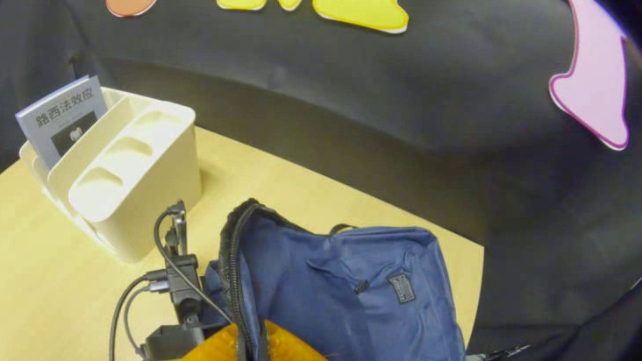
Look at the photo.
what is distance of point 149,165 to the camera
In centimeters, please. 32.9 centimeters
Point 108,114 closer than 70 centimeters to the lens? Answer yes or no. Yes
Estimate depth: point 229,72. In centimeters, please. 54.2 centimeters
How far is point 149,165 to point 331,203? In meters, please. 0.330 meters
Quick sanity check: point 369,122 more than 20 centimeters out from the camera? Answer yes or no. Yes
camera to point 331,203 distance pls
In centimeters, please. 54.3 centimeters
